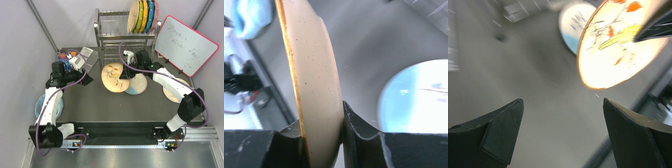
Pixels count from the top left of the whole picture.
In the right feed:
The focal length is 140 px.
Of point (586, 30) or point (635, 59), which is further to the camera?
point (635, 59)

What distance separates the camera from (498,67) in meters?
0.333

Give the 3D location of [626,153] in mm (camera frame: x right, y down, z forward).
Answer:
(45, 48, 93)

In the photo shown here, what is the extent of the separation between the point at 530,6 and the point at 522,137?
12.79 inches

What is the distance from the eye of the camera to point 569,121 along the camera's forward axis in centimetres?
37.9

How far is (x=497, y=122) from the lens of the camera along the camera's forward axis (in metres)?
0.091

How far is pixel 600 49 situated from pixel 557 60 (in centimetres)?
19.2

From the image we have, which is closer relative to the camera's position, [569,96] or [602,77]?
[602,77]

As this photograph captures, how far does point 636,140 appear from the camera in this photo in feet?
0.263

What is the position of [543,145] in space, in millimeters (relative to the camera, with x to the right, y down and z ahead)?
(-45, 154, 340)

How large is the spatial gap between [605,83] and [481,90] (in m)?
0.272

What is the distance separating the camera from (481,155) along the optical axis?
7.4cm

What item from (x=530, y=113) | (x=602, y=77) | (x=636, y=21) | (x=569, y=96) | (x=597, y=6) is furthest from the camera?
(x=597, y=6)

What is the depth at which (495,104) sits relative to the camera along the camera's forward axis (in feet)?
1.031

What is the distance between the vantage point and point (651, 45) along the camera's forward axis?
266 mm

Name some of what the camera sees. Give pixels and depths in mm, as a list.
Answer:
- held plate (616, 45): 236 mm

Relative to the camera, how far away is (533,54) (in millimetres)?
373

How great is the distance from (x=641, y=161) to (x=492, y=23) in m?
0.401
